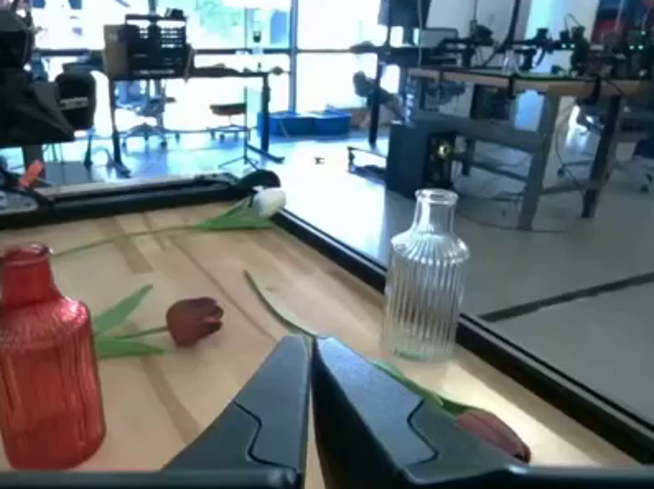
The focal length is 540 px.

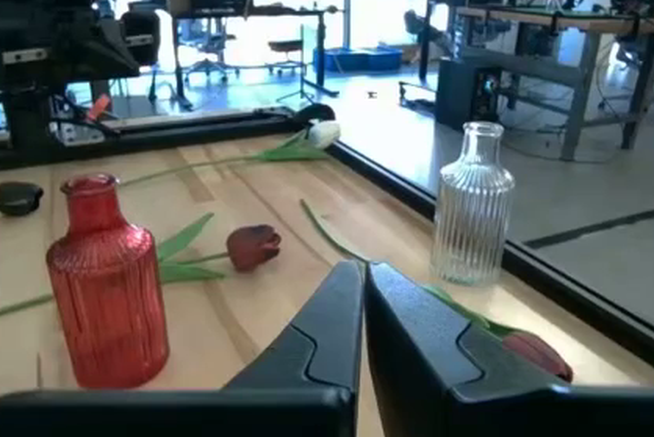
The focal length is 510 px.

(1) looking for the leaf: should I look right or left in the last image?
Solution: left
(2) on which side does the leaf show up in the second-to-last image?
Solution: left
